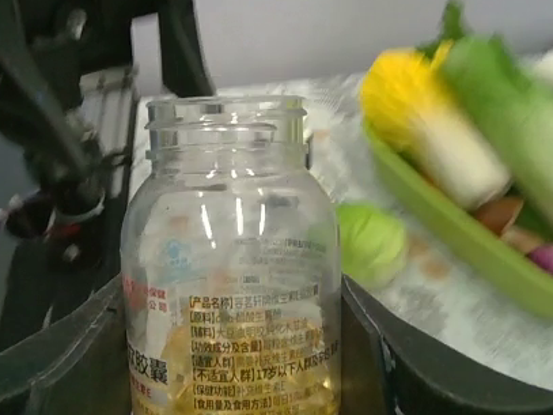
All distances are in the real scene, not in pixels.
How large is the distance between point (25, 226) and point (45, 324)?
0.16 meters

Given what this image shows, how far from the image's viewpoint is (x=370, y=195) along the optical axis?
694 mm

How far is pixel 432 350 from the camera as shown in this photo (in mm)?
92

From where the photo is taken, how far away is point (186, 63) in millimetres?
345

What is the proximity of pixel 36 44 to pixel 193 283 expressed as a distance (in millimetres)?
274

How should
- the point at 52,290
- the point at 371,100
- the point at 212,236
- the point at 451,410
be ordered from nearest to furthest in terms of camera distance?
the point at 451,410, the point at 212,236, the point at 52,290, the point at 371,100

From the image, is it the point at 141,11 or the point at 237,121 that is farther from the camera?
the point at 141,11

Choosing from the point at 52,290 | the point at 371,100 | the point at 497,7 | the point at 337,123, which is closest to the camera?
the point at 52,290

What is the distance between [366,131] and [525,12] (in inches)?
18.04

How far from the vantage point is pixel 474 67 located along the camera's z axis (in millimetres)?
589

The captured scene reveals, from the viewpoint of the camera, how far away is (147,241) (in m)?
0.11

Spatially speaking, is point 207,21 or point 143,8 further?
point 207,21

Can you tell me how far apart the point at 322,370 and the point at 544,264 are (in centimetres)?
46.7

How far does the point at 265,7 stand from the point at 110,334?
0.81m

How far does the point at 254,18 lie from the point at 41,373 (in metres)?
0.84

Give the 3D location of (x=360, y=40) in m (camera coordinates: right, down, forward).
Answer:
(0.139, -0.278, 0.901)

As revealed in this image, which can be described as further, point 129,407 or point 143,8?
point 143,8

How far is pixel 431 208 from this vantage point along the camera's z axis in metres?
0.57

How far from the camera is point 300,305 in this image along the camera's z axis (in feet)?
0.36

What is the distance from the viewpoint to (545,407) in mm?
44

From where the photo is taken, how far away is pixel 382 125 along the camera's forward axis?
639 millimetres

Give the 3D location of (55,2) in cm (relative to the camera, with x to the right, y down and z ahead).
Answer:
(-13.6, -12.6, 31.8)

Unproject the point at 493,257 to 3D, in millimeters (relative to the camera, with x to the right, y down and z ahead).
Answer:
(206, 48, 520)
